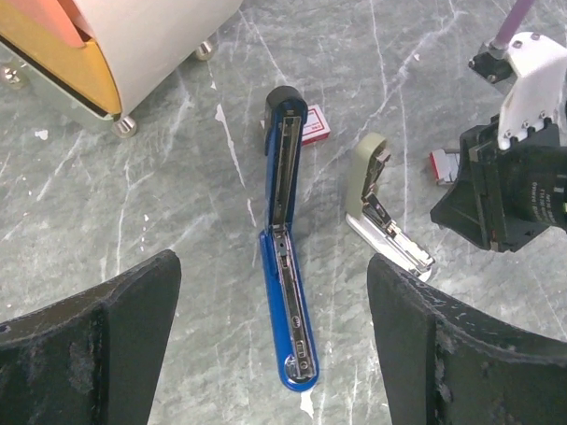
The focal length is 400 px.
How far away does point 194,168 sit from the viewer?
417 mm

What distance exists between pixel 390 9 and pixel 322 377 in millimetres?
457

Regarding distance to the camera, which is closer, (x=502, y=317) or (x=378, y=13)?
(x=502, y=317)

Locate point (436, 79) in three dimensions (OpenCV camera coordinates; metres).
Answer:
(0.192, -0.166, 0.501)

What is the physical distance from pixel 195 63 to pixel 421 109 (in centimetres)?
27.1

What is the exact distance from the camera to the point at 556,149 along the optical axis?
272 mm

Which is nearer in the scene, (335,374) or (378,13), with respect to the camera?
(335,374)

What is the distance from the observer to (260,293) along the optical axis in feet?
1.277

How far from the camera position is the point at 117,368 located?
9.6cm

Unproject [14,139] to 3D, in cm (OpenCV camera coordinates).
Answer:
(-26.5, -7.2, 39.7)

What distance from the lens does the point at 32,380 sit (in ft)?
0.211

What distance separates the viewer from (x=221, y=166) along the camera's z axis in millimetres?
422

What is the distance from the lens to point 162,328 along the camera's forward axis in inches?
5.09

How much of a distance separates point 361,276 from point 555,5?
1.689 ft

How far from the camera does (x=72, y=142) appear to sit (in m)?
0.405

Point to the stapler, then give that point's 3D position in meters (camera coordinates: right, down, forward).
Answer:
[290, 304], at (0.006, 0.084, 0.367)

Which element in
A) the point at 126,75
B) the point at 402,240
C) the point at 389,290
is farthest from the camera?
the point at 402,240

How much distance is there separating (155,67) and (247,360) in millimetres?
264
